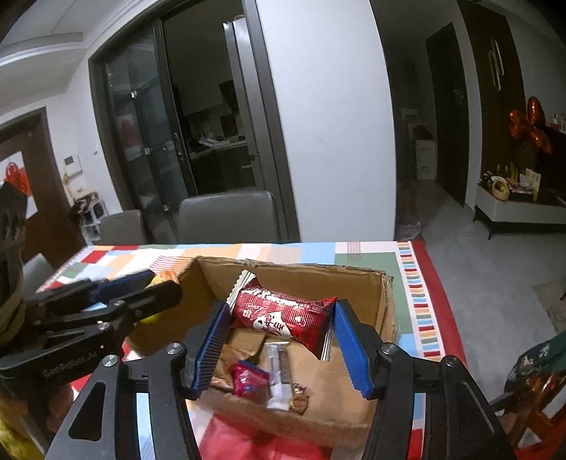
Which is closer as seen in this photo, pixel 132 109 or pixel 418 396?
pixel 418 396

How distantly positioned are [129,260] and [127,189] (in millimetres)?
1480

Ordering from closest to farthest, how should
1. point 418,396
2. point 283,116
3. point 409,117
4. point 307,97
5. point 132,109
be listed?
point 418,396 < point 307,97 < point 283,116 < point 132,109 < point 409,117

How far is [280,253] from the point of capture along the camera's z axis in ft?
1.781

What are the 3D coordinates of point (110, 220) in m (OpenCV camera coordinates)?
(-0.787, -0.054, 0.834)

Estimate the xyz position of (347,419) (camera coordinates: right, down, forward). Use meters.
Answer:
(0.076, 0.216, 0.191)

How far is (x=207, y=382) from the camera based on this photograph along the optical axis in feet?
0.230

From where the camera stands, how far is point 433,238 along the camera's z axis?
1.665m

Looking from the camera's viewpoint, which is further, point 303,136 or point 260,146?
point 260,146

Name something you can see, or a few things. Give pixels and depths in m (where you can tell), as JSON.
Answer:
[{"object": "red snack packet", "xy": [285, 316], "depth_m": 0.108}, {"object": "clear wrapped stick", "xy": [279, 372]}, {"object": "pink packet", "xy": [249, 382], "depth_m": 0.231}, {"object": "brown cardboard box", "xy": [384, 313]}]

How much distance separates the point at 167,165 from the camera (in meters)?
1.554

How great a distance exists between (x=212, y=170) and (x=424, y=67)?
3611 mm

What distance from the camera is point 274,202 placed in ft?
2.101

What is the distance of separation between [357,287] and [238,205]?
51.3 cm

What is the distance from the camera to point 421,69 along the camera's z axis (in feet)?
7.256

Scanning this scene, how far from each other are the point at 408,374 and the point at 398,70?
149.50 inches

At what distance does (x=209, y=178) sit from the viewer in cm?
342.1

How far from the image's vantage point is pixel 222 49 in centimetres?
261.5
